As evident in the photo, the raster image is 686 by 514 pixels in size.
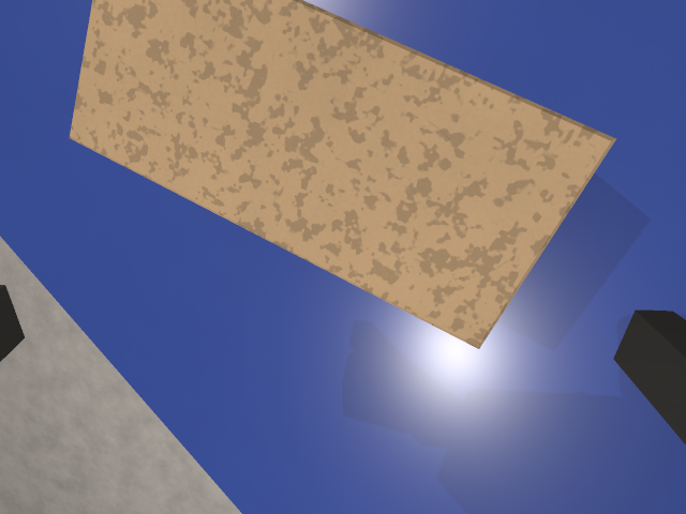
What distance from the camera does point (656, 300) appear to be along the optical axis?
0.471 feet

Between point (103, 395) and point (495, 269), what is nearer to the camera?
point (495, 269)

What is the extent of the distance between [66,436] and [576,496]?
1380 mm

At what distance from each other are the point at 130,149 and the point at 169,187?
0.01m

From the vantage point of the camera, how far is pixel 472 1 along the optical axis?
0.13 metres

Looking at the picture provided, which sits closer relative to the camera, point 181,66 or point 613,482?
point 181,66

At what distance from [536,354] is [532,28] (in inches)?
4.38

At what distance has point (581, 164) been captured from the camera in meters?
0.08

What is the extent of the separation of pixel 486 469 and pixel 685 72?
6.20 inches

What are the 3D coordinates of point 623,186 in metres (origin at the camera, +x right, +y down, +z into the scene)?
(0.090, -0.022, 0.137)

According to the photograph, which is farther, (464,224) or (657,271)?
(657,271)

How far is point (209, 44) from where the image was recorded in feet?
0.30

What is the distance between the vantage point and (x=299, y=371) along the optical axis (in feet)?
0.62

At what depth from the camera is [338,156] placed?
9.2 cm

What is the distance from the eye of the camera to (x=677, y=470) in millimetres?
158

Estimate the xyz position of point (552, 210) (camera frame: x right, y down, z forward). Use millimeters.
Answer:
(41, -9, 85)

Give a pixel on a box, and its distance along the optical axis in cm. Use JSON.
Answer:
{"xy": [337, 147], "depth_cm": 9.2}

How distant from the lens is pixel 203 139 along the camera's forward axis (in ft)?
0.33
